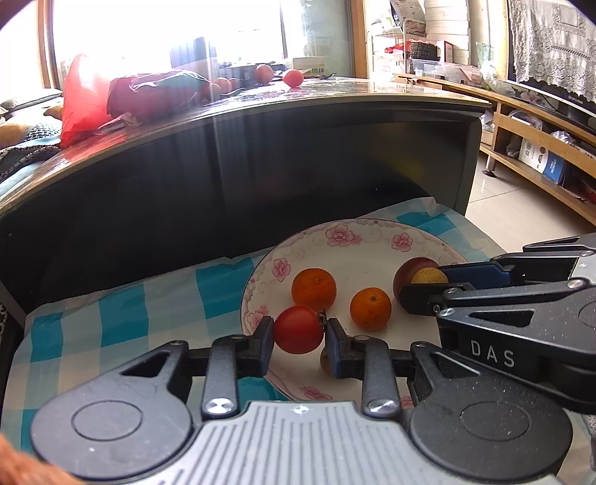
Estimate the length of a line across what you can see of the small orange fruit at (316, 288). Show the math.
Real span ≈ 3.4 cm
Edges: (293, 280), (335, 296)
Span in the image = √((335 - 293)² + (296 - 280)²) = 45 px
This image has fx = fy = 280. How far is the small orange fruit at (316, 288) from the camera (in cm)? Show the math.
Distance = focal length · real span / span in the image = 280 · 3.4 / 45 = 21.2 cm
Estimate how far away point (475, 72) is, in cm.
93.3
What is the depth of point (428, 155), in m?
0.282
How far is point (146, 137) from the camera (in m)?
0.170
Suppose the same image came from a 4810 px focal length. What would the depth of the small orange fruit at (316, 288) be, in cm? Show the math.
Distance = focal length · real span / span in the image = 4810 · 3.4 / 45 = 363.4 cm
